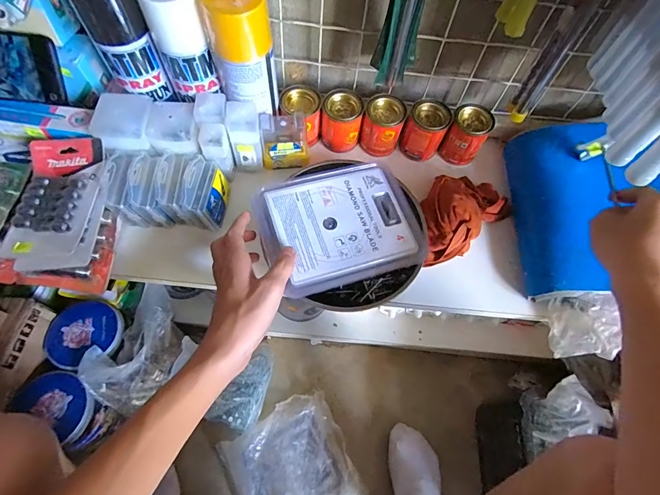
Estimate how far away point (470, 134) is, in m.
0.48
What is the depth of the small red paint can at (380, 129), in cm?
50.5
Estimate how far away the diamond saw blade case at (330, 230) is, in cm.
42.4
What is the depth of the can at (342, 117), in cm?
50.4
